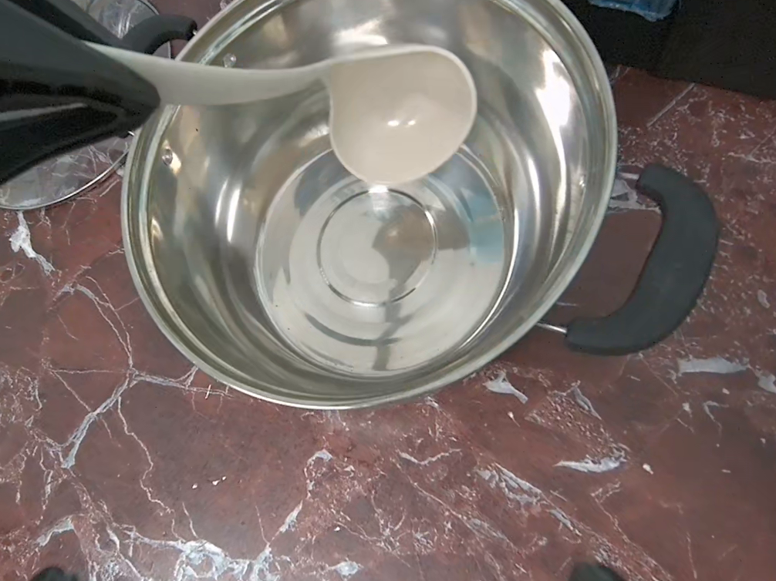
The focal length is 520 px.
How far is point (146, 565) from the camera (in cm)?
34.9
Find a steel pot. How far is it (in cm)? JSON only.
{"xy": [337, 291], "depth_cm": 37.6}
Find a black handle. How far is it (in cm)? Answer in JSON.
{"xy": [646, 320], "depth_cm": 20.4}
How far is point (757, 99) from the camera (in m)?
0.340
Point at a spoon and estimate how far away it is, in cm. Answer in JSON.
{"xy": [403, 99], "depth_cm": 30.8}
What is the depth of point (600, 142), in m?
0.238
